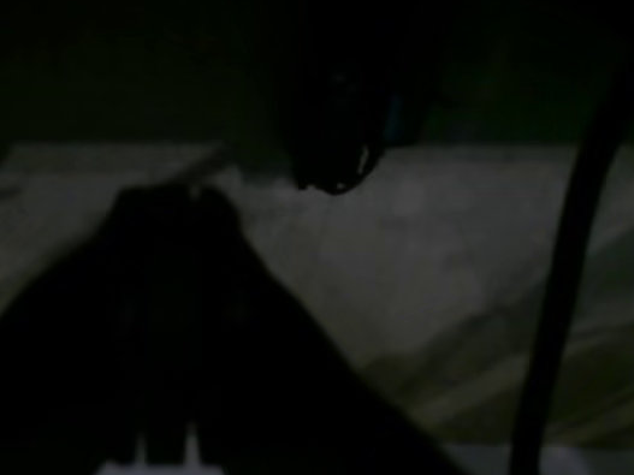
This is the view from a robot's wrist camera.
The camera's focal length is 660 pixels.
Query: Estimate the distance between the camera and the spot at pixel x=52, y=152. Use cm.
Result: 63 cm
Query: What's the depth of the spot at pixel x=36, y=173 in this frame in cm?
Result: 64 cm
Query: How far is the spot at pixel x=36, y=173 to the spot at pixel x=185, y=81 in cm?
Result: 19 cm
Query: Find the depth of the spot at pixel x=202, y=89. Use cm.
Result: 60 cm
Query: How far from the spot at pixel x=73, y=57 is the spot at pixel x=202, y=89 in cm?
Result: 12 cm
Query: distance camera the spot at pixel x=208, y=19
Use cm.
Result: 56 cm
